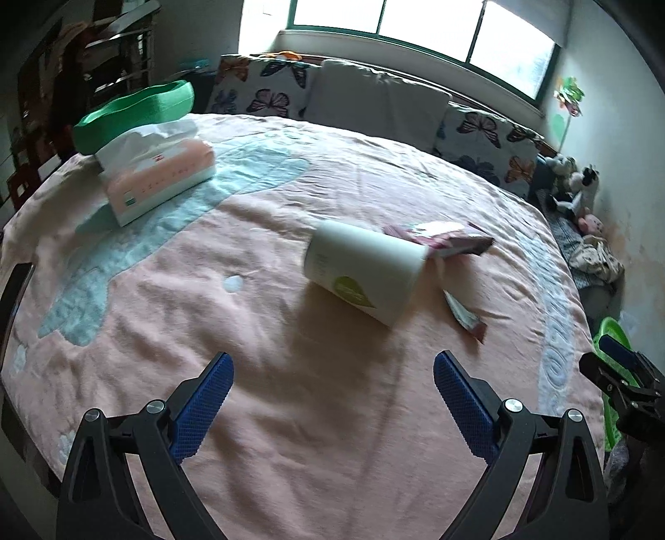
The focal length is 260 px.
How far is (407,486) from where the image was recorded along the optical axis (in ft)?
0.427

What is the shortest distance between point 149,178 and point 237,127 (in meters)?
0.283

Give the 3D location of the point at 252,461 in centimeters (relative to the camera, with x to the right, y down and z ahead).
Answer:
(-5.0, 11.4, 12.9)

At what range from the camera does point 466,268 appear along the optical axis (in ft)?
0.883

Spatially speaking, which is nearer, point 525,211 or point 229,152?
point 229,152

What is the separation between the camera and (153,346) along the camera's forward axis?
16.1cm

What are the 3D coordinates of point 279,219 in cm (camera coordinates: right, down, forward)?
(-5.8, -7.0, 27.3)

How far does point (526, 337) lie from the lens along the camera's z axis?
224mm

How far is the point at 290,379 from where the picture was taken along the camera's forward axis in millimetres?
170

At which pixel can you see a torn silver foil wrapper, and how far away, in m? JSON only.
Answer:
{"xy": [468, 317], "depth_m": 0.225}

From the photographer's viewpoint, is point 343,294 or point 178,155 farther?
point 178,155

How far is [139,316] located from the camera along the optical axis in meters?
0.174

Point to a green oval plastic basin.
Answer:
[133, 114]

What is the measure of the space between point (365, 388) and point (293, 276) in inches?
4.48

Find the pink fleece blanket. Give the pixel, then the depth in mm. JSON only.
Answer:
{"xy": [291, 415], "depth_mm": 154}

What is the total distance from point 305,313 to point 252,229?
116mm

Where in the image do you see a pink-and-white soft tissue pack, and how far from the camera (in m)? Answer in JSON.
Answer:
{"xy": [159, 181], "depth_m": 0.243}

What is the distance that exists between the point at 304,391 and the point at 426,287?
0.502 ft

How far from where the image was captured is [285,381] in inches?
6.62

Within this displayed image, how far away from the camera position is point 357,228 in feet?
0.636

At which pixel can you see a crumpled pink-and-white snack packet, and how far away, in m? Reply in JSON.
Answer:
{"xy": [444, 240], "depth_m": 0.237}

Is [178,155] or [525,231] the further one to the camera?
[525,231]
